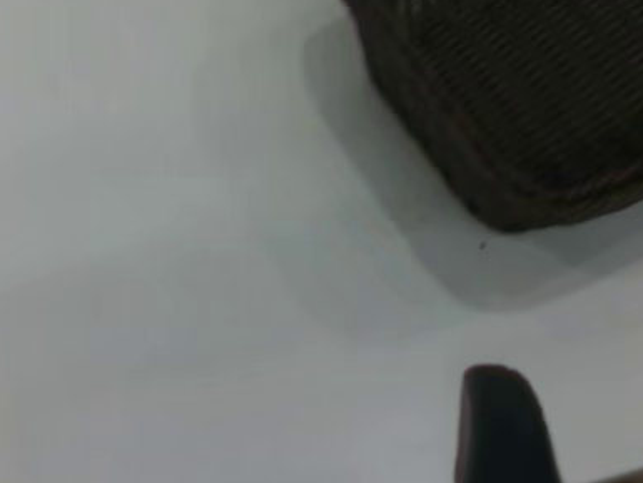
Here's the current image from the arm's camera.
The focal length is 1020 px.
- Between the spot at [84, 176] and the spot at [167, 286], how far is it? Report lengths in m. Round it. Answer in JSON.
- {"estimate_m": 0.08}
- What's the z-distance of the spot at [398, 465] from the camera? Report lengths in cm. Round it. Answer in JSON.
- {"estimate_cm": 48}
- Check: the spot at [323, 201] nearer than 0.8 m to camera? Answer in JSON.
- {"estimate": true}
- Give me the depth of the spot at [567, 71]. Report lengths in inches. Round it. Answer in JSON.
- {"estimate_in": 22}
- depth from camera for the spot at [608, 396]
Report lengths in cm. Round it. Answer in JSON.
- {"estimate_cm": 49}
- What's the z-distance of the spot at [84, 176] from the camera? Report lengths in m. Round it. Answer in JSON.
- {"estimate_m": 0.54}
